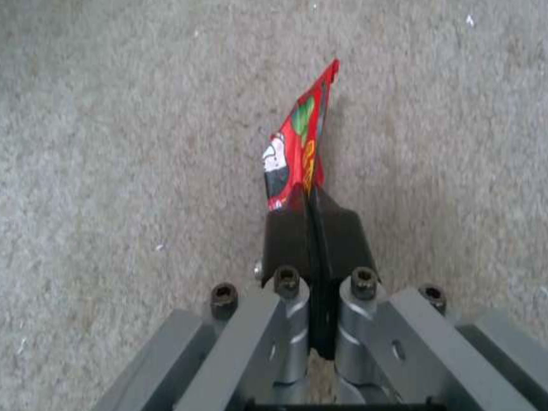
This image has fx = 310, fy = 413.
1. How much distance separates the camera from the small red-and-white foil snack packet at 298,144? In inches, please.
Approximately 5.3 in.
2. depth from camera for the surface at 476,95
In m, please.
Approximately 0.149 m.
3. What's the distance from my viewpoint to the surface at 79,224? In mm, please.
Approximately 148 mm.
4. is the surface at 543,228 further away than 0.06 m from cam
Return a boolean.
True
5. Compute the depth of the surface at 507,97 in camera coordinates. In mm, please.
Approximately 148 mm.
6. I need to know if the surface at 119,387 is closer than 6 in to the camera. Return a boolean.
True
